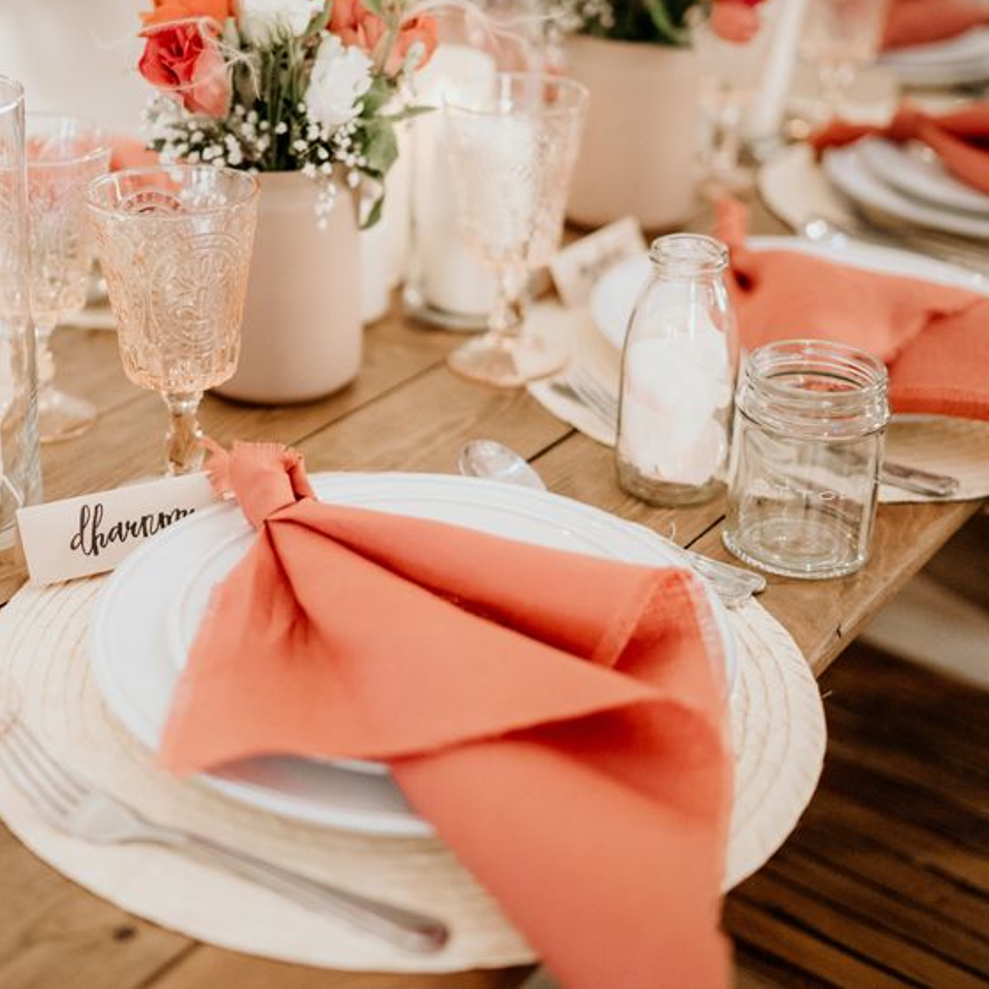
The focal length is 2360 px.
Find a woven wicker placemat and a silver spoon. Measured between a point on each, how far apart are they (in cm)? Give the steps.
Woven wicker placemat: pixel (309, 848), depth: about 91.8 cm
Silver spoon: pixel (532, 479), depth: about 120.9 cm
Difference in the image plane: about 17.3 cm
Depth difference = 120.9 - 91.8 = 29.1 cm
Straight-line distance = sqrt(difference in the image plane^2 + depth difference^2) = sqrt(17.3^2 + 29.1^2) = 33.9 cm
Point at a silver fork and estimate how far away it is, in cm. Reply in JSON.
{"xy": [135, 825], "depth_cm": 92.6}
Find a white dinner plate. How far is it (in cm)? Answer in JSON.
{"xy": [223, 537], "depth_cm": 107.7}
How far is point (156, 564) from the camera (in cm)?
105.6
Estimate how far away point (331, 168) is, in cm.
126.3
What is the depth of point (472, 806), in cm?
89.1
